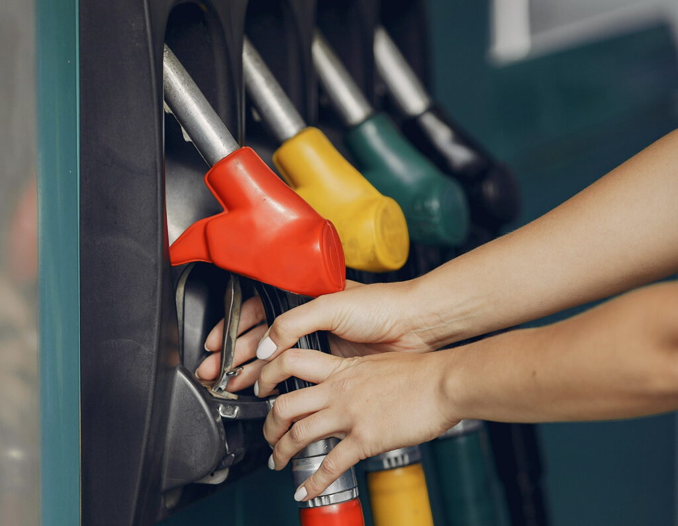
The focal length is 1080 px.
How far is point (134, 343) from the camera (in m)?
0.757
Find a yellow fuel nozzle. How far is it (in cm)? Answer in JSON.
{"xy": [328, 176], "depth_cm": 87.8}
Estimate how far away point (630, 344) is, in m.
0.682
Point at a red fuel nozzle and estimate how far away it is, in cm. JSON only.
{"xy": [263, 231], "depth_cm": 77.6}
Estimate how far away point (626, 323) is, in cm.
68.3
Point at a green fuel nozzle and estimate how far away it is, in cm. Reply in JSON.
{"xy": [393, 160], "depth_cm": 97.3}
